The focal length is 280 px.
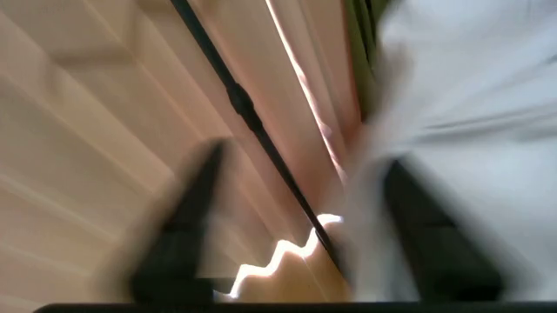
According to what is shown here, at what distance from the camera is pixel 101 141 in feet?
1.992

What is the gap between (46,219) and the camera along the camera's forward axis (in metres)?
0.655

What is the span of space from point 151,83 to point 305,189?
2.018ft

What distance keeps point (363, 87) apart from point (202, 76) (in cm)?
40.3

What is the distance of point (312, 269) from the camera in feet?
3.510

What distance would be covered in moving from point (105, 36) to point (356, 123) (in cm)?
64.5

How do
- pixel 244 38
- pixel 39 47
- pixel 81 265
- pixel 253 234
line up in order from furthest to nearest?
pixel 253 234 > pixel 81 265 > pixel 244 38 > pixel 39 47

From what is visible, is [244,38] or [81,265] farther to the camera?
[81,265]

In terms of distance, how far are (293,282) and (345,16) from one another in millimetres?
907

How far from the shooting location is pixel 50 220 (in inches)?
25.97

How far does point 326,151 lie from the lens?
33.83 inches

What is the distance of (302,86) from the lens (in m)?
0.686

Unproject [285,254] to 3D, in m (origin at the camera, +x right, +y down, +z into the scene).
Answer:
(0.040, 0.390, 1.148)

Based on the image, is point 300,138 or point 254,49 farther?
point 300,138

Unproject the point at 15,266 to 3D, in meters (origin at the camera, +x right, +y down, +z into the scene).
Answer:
(-0.630, 0.264, 0.686)

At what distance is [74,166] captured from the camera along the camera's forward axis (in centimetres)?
61.8

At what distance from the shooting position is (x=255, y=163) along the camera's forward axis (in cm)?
79.2

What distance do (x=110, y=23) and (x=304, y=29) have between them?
1.193 ft

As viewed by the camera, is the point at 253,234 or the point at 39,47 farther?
the point at 253,234

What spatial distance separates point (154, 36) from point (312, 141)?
0.482 meters

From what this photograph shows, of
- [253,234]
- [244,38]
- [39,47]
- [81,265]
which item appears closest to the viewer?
[39,47]

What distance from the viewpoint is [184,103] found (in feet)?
2.127

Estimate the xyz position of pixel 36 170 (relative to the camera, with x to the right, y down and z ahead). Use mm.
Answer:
(-490, 26, 577)
